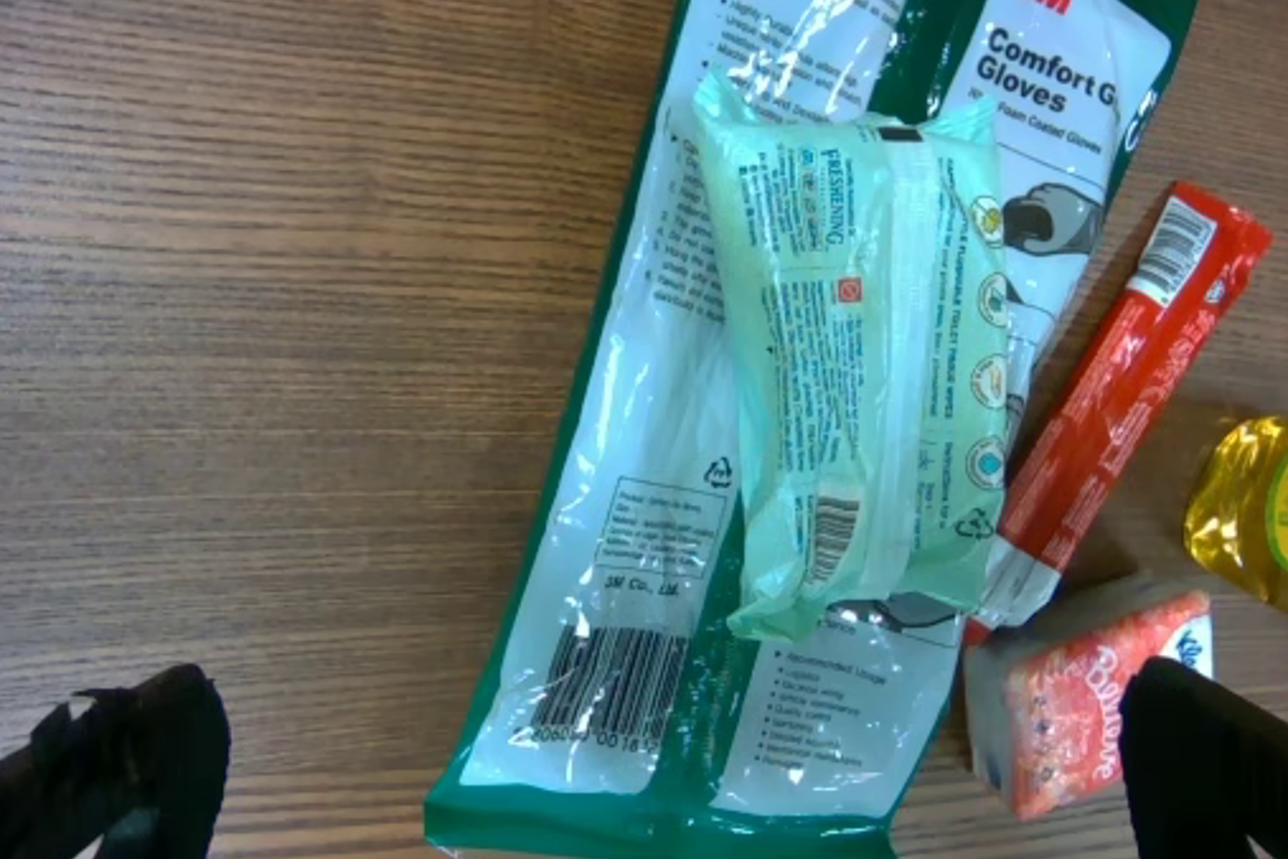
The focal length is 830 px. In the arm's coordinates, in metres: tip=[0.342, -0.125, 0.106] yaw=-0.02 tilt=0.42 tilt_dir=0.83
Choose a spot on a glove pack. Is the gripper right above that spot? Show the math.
Glove pack: pixel (618, 545)
Spot straight below the gripper: (564, 497)
Gap right in the picture ≈ 0.013 m
Gap up in the picture ≈ -0.012 m
Picture right, in the arm's axes = (cos(yaw), sin(yaw)) = (cos(-0.02), sin(-0.02)) = (1.000, -0.020)
Picture up, in the arm's axes = (-sin(yaw), cos(yaw)) = (0.020, 1.000)
Move = gap right * picture right + gap up * picture up = 0.013 * (1.000, -0.020) + (-0.012) * (0.020, 1.000) = (0.013, -0.012) m
Target = tip + move = (0.342, -0.125) + (0.013, -0.012) = (0.355, -0.137) m
Distance to move = sqrt(0.013^2 + (-0.012)^2) = 0.018 m
Lined up (within 0.02 m)? 0.018 < 0.02, so yes
